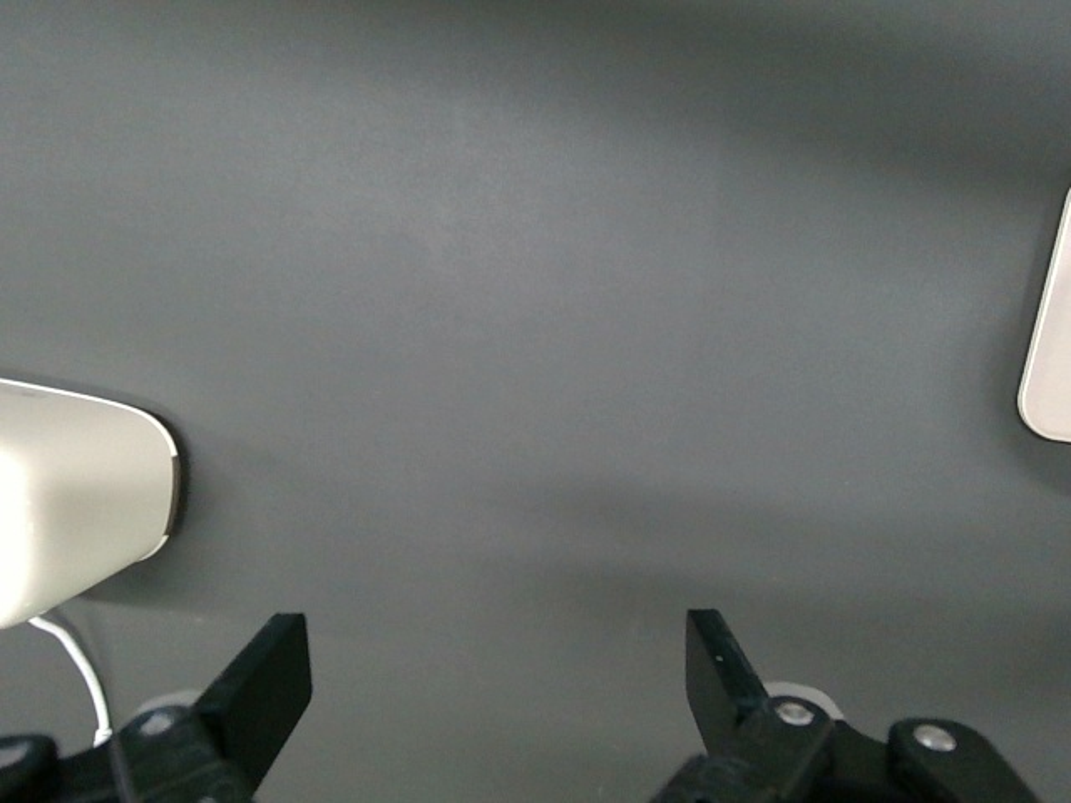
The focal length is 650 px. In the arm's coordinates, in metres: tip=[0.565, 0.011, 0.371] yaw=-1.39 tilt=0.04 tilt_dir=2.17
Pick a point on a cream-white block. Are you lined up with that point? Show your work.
Cream-white block: pixel (69, 521)
Spot straight below the gripper: (545, 435)
Offset right in the picture: about -0.310 m
Offset up in the picture: about -0.033 m
Picture right, in the arm's axes = (cos(yaw), sin(yaw)) = (cos(-1.39), sin(-1.39)) = (0.180, -0.984)
Picture up, in the arm's axes = (-sin(yaw), cos(yaw)) = (0.984, 0.180)
Move = offset right * picture right + offset up * picture up = -0.310 * (0.180, -0.984) + (-0.033) * (0.984, 0.180) = (-0.088, 0.299) m
Target = tip + move = (0.565, 0.011) + (-0.088, 0.299) = (0.477, 0.310) m
Distance to move = sqrt((-0.088)^2 + 0.299^2) = 0.312 m
Lined up (within 0.02 m)? 0.312 >= 0.02, so no
